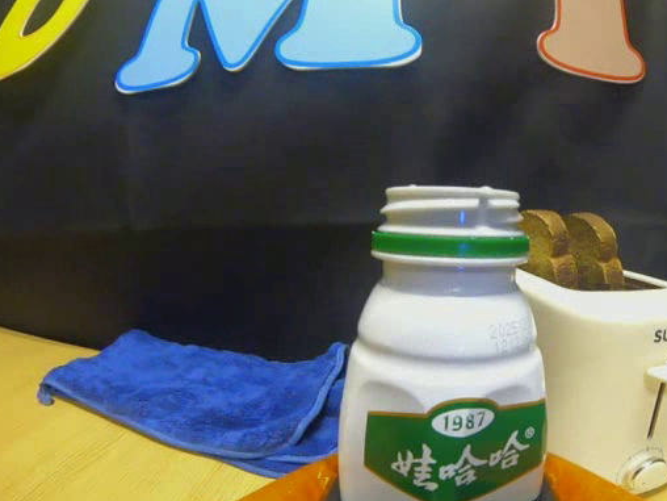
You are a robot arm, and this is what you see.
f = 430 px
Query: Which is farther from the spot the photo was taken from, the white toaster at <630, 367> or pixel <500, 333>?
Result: the white toaster at <630, 367>
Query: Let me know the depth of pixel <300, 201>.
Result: 40.4 cm
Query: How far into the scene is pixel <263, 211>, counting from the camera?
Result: 41.1 cm
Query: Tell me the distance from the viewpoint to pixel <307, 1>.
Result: 36.9 cm
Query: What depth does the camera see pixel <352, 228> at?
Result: 40.2 cm
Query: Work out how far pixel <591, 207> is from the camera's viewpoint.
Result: 37.5 cm
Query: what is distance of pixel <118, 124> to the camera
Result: 41.6 cm
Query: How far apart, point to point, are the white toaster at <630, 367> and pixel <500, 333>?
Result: 13.9 cm
